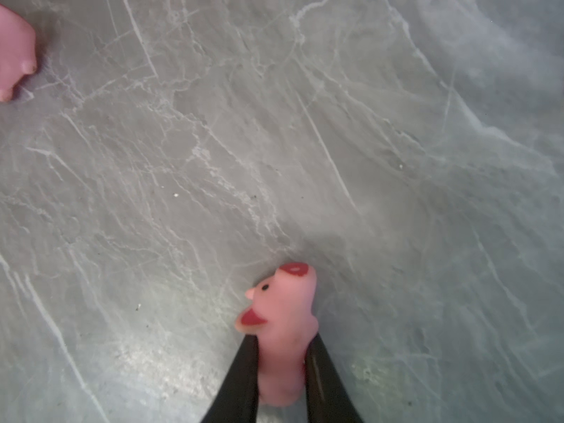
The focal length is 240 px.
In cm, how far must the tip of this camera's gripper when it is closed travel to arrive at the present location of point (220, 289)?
3.6

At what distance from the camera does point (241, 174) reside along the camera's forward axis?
121 mm

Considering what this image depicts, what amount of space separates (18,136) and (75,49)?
5.5 centimetres

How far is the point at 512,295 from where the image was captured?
112 mm

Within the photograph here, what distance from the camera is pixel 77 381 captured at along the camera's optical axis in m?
0.11

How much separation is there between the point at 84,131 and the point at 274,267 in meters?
0.12

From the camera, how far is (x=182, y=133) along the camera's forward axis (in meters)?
0.12

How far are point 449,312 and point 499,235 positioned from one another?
4.3 centimetres

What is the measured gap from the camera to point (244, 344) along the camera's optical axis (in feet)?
0.28

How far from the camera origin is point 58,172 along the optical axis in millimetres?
123

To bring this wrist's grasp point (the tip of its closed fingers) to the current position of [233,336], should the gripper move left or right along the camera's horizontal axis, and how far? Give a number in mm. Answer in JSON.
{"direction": "left", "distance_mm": 21}

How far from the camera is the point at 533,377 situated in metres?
0.11

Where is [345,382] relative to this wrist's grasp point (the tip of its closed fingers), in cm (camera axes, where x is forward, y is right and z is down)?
(1.3, 3.0, 2.4)

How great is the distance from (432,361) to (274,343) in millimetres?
77

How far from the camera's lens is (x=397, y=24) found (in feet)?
0.43

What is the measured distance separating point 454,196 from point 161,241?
14.7 centimetres

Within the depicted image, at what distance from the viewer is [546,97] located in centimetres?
12.4

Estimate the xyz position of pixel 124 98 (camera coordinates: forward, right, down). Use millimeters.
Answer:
(128, -86, -58)

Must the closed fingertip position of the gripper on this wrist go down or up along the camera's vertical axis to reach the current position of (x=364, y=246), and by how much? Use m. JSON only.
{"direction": "up", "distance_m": 0.032}

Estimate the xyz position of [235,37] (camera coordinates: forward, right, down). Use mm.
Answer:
(131, -26, -92)

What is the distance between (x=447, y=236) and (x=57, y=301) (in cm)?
19.1

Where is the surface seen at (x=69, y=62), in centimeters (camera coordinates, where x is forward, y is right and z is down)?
(13.1, -12.0, -7.9)
